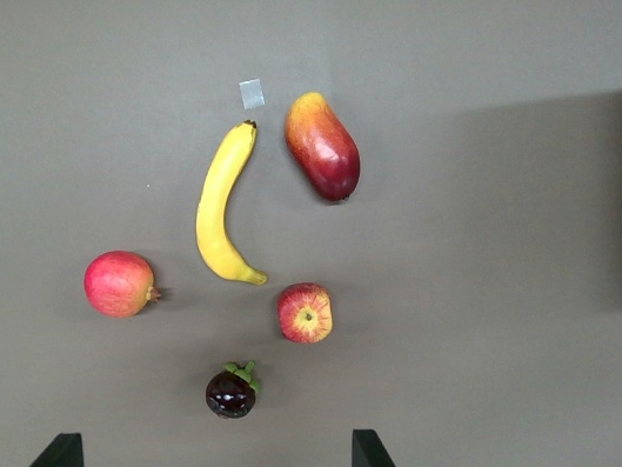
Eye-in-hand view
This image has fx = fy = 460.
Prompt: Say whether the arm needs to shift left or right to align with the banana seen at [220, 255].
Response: Left

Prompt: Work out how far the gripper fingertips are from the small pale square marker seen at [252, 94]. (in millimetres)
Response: 447 millimetres

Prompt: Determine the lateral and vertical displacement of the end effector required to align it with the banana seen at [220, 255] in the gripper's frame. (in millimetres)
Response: 24 millimetres left, then 46 millimetres up

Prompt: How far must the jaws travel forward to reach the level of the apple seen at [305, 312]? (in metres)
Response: 0.347 metres

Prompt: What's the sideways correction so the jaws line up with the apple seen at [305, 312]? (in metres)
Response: 0.072 metres right

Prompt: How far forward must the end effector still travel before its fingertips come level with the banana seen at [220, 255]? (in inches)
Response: 14.6 inches

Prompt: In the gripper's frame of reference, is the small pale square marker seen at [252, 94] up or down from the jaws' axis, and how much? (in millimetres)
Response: 232 millimetres up

